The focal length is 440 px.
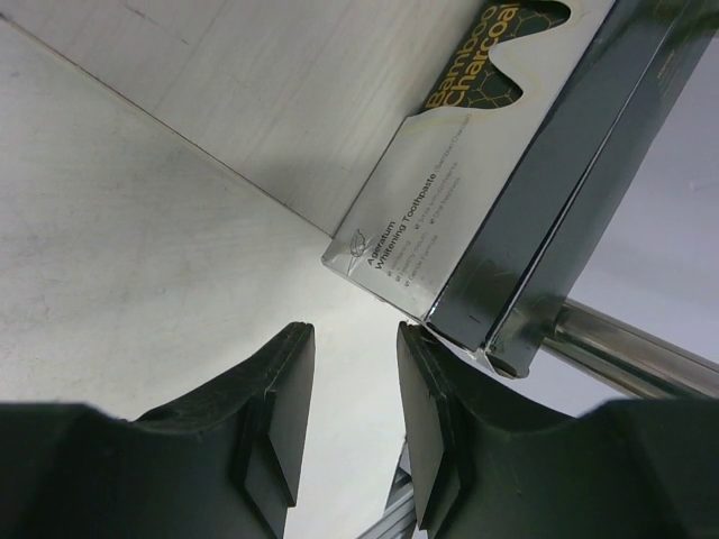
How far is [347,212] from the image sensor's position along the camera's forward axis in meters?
0.14

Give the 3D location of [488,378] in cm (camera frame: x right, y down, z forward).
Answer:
(2.7, 2.3, 9.2)

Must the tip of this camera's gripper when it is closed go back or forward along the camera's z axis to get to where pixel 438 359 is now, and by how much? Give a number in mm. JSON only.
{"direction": "back", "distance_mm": 46}

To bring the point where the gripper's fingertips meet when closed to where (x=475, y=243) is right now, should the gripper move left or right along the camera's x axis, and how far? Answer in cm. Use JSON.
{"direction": "right", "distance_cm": 3.6}

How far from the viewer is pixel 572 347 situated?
170 mm

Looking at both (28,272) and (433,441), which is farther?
(28,272)

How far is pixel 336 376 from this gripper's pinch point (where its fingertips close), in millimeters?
152

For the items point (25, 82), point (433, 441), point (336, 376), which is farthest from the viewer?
point (336, 376)

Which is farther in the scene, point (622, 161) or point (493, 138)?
point (622, 161)

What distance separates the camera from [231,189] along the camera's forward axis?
18.4 centimetres

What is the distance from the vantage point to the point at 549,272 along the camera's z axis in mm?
147

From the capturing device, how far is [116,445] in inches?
1.50

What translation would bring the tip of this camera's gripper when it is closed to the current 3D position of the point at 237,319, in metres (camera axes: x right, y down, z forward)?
(-0.055, 0.006, 0.064)

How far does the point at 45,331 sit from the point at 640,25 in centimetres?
22.1

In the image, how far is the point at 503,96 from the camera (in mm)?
131

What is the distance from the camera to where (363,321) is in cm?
28.6

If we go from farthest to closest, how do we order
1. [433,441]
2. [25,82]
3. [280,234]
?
[280,234] > [25,82] > [433,441]

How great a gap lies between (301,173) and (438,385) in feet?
0.23

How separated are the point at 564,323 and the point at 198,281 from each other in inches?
5.97

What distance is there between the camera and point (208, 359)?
211 mm

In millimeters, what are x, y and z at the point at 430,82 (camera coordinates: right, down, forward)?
(24, -61, 145)

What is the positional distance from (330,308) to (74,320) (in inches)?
5.18

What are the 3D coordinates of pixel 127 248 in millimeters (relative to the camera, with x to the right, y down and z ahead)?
(-85, -7, 163)

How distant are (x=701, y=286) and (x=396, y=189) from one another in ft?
0.80

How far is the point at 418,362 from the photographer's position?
0.342 ft

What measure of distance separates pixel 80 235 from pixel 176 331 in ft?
0.20

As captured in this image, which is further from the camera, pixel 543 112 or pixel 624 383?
pixel 624 383
